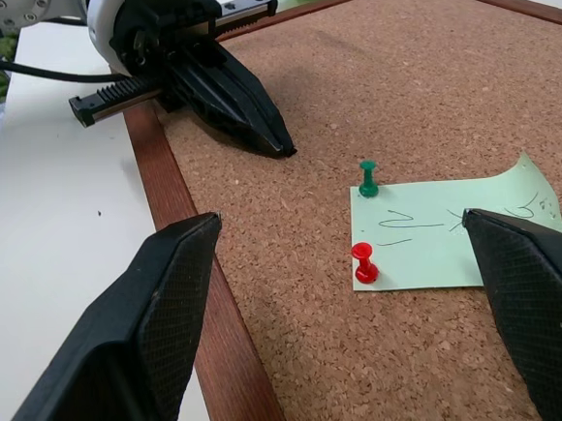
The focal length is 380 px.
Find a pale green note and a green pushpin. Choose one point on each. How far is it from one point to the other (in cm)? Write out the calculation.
Pale green note: pixel (410, 223), depth: about 14.5 cm
Green pushpin: pixel (369, 189), depth: about 15.7 cm
Offset in the image plane: about 1.9 cm
Depth offset = 15.7 - 14.5 = 1.2 cm
Total distance = sqrt(offset in the image plane^2 + depth offset^2) = sqrt(1.9^2 + 1.2^2) = 2.2 cm
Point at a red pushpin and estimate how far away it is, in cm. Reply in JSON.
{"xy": [366, 273], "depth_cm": 12.8}
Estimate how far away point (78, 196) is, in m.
0.20
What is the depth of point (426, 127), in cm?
18.6
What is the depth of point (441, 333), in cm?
11.3
